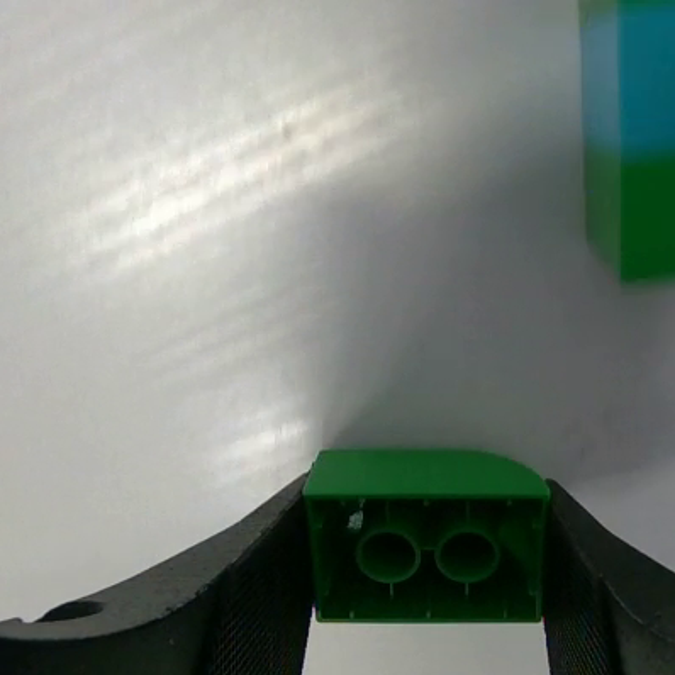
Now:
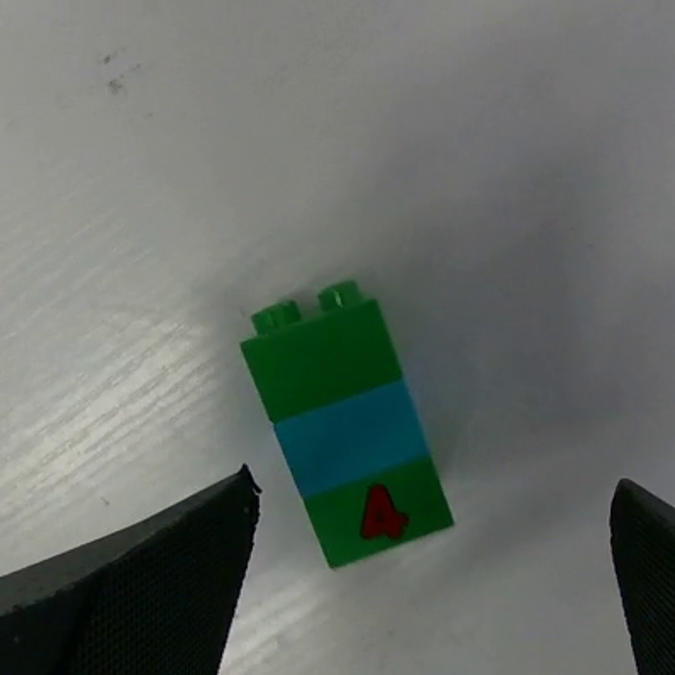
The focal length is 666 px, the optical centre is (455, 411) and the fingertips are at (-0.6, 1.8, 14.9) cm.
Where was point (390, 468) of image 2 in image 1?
out of view
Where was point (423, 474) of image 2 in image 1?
out of view
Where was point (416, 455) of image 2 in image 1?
out of view
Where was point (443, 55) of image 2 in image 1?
out of view
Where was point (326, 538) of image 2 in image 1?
[629, 233]
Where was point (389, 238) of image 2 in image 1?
out of view
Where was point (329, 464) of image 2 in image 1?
out of view
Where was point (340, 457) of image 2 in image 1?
out of view
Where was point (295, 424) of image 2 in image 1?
[655, 14]
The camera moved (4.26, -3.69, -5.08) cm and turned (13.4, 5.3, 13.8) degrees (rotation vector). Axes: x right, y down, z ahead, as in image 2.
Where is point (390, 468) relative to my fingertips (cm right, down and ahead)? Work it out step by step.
In image 1: out of view, so can't triangulate
Estimated depth: about 15.3 cm
Right of the camera = (x - centre x) * depth / focal length = (390 - 455) * 15.3 / 666 = -1.5 cm
Down from the camera = (y - centre y) * depth / focal length = (468 - 411) * 15.3 / 666 = 1.3 cm
From the fingertips = (right, down, depth) - fingertips = (-1.5, 1.3, 15.3) - (-0.6, 1.8, 14.9) = (-0.9, -0.5, 0.4) cm
Between the fingers? maybe
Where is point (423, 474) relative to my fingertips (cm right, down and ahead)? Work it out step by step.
In image 1: out of view, so can't triangulate
Estimated depth: about 15.5 cm
Right of the camera = (x - centre x) * depth / focal length = (423 - 455) * 15.5 / 666 = -0.7 cm
Down from the camera = (y - centre y) * depth / focal length = (474 - 411) * 15.5 / 666 = 1.5 cm
From the fingertips = (right, down, depth) - fingertips = (-0.7, 1.5, 15.5) - (-0.6, 1.8, 14.9) = (-0.1, -0.3, 0.6) cm
Between the fingers? maybe
